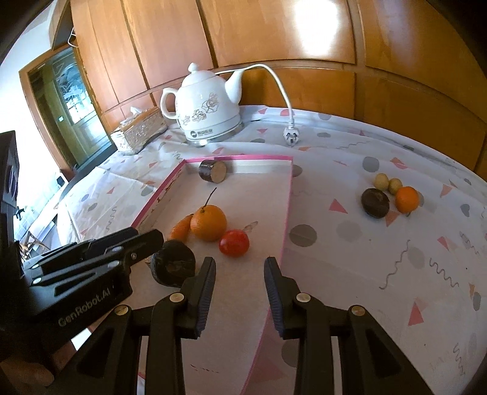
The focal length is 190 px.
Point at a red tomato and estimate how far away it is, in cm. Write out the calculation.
Location: (233, 242)
Opposite edges: (218, 243), (249, 243)
Size in the image = 249 − 218 = 31 px
Actual size ≈ 3.0 cm
Depth = focal length × actual size ÷ size in the image = 190 × 3.0 ÷ 31 = 18.4 cm
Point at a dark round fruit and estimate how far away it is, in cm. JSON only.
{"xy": [173, 262], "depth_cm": 16.9}
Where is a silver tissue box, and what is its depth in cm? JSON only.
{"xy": [140, 132], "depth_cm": 49.9}
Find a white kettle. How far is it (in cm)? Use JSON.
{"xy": [210, 109], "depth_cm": 35.2}
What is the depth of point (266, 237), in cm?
20.2
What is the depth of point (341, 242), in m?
0.182
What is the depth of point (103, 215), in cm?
31.4
